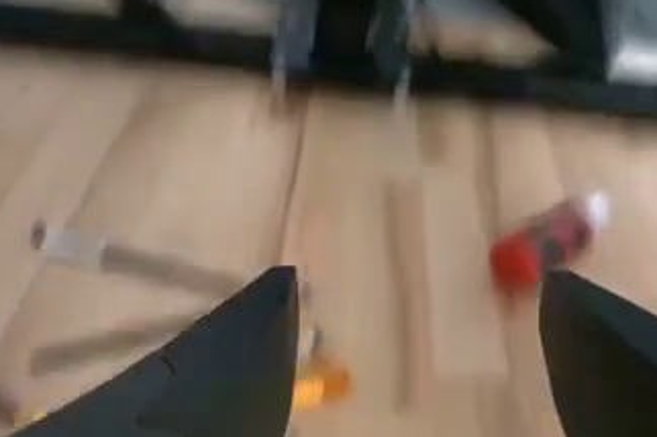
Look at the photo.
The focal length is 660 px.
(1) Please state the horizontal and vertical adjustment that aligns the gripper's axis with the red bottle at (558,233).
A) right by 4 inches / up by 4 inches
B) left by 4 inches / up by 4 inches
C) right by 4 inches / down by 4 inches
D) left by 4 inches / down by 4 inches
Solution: C
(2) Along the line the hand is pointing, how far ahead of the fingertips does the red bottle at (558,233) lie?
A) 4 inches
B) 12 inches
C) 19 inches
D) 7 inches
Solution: B
